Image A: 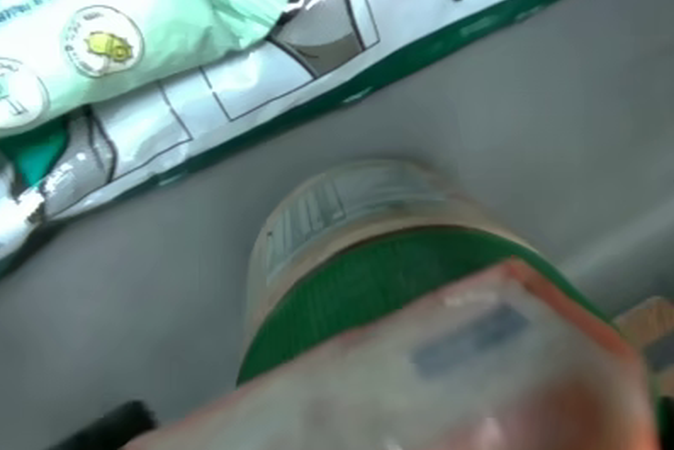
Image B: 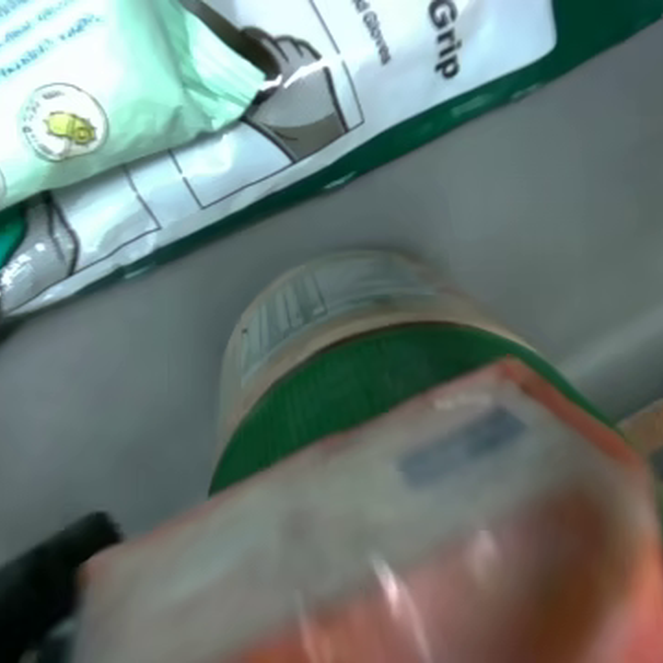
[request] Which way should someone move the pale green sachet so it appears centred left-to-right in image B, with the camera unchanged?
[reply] Right
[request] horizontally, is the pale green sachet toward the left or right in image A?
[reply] Left
